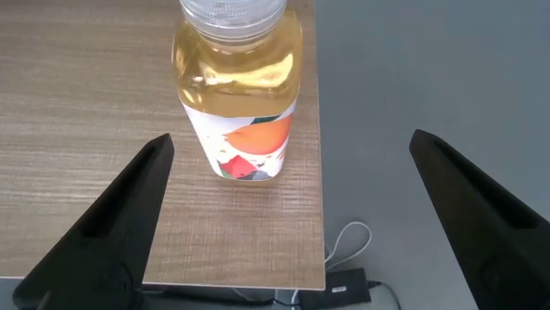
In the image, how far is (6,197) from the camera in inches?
9.62

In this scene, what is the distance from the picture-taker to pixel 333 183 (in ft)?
3.372

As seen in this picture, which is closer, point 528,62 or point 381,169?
point 381,169

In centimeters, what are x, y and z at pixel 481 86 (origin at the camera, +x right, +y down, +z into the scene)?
(84.2, -27.9, 125.2)

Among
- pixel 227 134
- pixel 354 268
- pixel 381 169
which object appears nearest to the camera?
pixel 227 134

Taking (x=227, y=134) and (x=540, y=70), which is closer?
(x=227, y=134)

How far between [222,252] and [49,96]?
0.232 metres

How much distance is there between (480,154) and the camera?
1.117 m

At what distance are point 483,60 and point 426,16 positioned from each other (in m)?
0.323

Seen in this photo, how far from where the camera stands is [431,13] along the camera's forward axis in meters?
1.423

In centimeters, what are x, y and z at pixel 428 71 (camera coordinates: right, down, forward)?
(63.2, -34.4, 126.3)

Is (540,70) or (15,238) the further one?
(540,70)

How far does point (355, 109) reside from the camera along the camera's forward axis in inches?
45.56

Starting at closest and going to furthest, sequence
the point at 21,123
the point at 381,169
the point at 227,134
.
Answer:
the point at 227,134 < the point at 21,123 < the point at 381,169

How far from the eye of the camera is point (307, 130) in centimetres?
28.6

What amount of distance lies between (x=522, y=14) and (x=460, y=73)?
1.783 feet

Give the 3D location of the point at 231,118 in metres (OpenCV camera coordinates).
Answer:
(-0.020, -0.017, 0.140)

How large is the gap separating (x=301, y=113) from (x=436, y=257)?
89.6 centimetres

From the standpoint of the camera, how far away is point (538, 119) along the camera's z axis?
1.203 m

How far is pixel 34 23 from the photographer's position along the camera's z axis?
1.086 ft

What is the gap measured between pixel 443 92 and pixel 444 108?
7.6 centimetres

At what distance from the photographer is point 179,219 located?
24.5 centimetres

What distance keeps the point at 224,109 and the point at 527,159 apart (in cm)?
137.0
